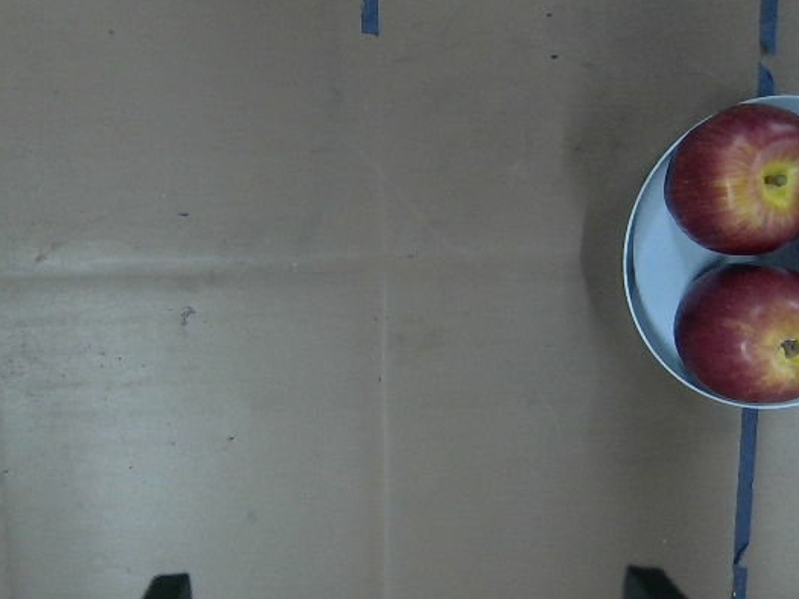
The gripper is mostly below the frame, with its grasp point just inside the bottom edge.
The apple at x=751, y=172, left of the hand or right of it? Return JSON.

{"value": "right"}

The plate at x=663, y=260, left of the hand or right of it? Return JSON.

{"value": "right"}

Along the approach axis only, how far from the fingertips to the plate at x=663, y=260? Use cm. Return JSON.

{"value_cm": 27.8}

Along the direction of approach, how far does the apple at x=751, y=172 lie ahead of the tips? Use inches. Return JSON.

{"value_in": 8.4}

